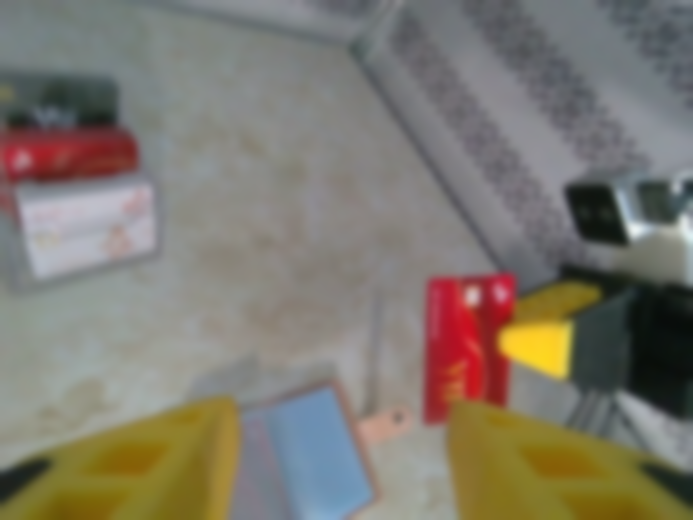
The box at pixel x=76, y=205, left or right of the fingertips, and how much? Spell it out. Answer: Left by eighteen centimetres.
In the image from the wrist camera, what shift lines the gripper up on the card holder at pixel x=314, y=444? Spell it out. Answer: Left by two centimetres, down by twenty-one centimetres.
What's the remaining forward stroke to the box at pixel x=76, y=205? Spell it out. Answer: Twenty centimetres.
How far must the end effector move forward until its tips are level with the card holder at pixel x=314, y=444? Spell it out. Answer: Seventeen centimetres.
